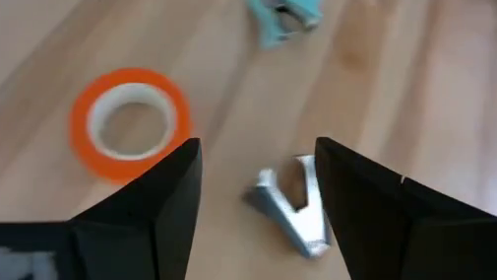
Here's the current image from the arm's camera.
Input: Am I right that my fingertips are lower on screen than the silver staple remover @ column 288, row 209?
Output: No.
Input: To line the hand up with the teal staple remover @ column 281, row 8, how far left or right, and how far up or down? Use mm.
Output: Right: 22 mm, then up: 39 mm.
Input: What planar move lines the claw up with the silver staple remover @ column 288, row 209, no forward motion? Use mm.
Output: Right: 18 mm, then down: 63 mm.
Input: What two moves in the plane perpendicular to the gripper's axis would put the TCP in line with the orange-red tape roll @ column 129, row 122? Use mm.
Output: Left: 74 mm, then down: 21 mm.
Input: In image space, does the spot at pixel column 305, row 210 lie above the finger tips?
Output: No.
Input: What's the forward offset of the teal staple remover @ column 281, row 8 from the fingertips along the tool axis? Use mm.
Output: Approx. 147 mm.
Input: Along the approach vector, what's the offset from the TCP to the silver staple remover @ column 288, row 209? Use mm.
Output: Approx. 52 mm.
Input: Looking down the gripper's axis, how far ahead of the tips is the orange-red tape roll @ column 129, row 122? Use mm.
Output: Approx. 77 mm.
